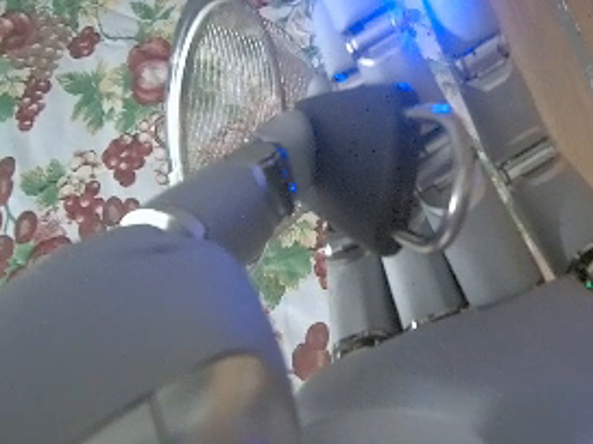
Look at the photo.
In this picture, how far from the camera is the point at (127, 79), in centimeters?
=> 69.1 cm.
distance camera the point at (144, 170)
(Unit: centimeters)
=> 64.4 cm.
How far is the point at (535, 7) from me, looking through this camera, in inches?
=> 13.5 in.
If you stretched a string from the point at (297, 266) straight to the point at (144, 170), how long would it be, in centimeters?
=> 21.8 cm.
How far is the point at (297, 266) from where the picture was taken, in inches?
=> 22.3 in.
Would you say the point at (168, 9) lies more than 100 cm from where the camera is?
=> No.
